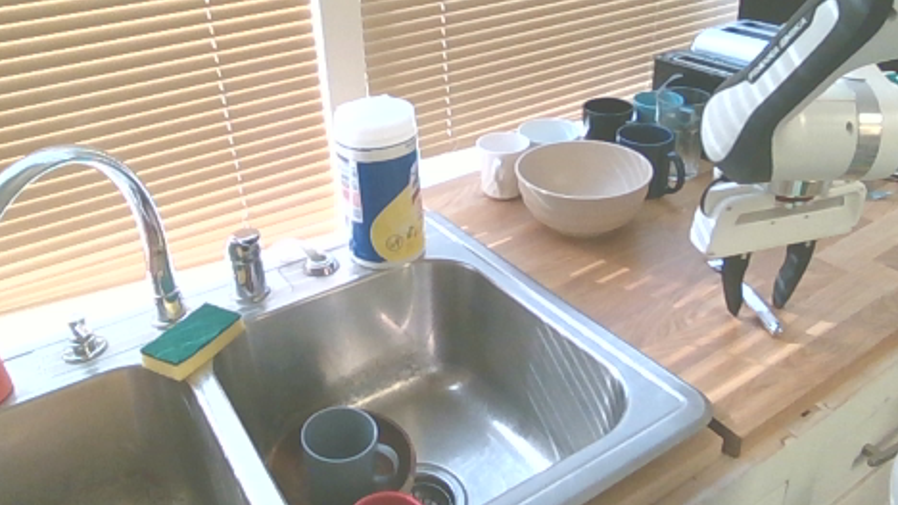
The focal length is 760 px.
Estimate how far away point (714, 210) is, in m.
0.795
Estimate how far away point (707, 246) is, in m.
0.809
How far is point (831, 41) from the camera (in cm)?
54.9
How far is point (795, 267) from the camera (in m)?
0.872
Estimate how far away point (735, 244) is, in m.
0.818
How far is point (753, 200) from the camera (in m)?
0.798
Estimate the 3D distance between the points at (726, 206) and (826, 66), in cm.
26.0
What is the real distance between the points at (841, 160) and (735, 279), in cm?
23.2
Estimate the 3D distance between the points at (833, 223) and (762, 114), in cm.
30.1
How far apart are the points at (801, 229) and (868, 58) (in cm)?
34.2
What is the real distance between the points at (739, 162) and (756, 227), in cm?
18.4
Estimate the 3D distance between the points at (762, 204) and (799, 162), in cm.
15.2
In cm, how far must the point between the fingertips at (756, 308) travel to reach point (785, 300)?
3.4
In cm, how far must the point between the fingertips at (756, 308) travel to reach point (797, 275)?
6.0
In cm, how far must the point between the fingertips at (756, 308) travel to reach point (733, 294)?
6.0
